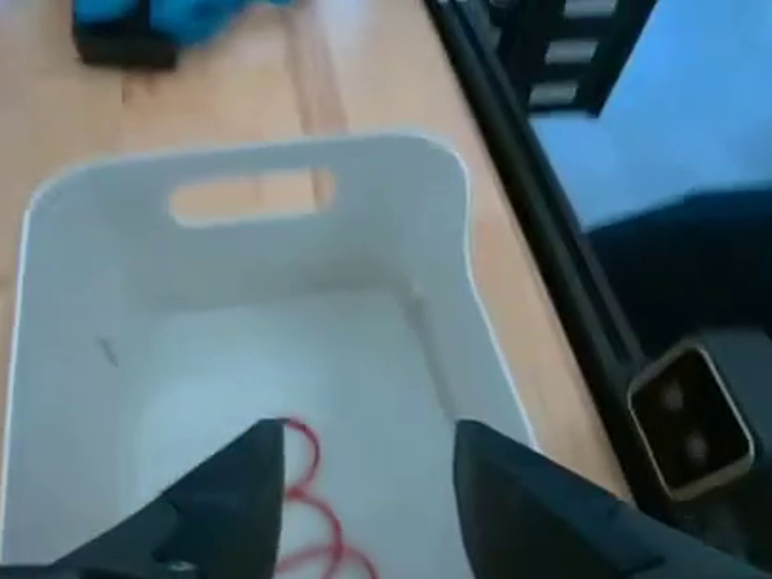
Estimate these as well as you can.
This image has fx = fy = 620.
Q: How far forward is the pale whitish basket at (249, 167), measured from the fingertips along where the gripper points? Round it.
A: 12 centimetres
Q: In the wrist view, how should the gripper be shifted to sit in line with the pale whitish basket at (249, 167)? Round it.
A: 3 centimetres left; 4 centimetres up
